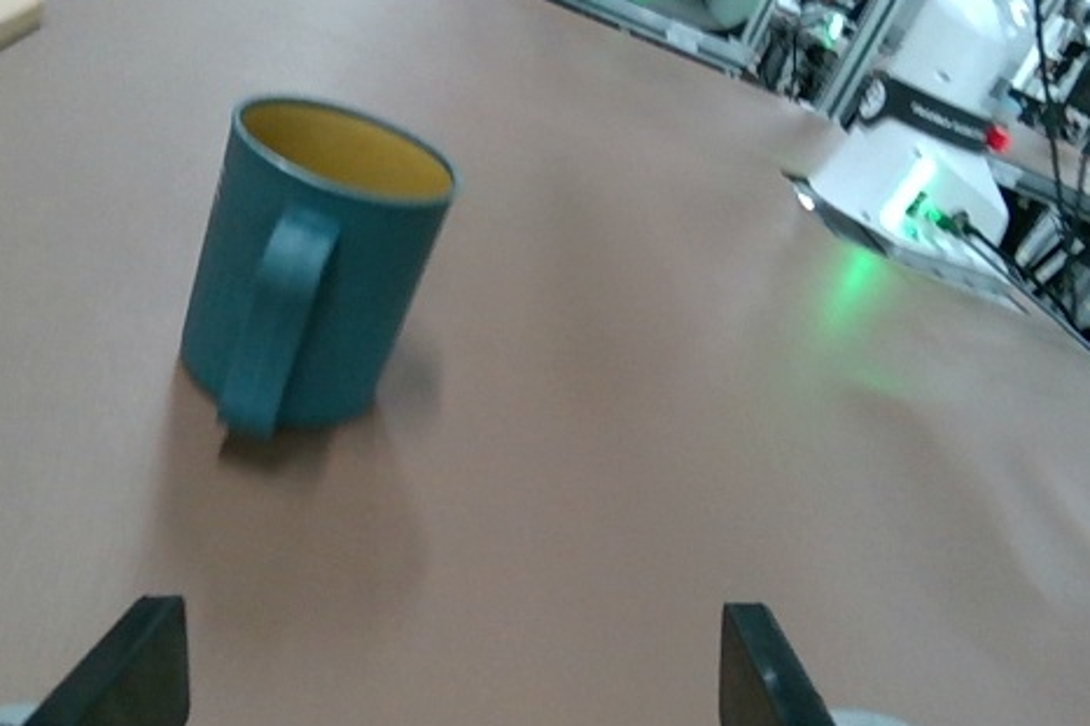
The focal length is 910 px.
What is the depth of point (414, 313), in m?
0.427
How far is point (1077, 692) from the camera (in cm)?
36.0
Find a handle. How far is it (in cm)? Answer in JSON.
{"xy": [290, 267], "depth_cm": 27.5}
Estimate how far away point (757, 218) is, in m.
0.820
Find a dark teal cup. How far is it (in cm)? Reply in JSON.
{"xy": [332, 201], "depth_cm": 28.0}
